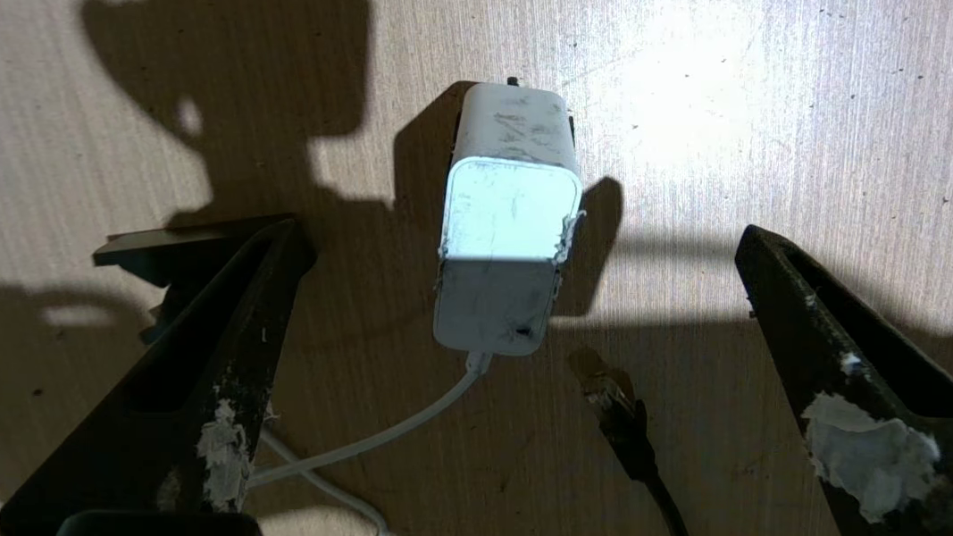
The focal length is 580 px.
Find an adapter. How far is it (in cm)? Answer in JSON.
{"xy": [508, 223], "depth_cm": 13.3}
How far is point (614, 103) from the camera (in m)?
0.184
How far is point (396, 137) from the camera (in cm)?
18.6
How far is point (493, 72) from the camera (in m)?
0.180
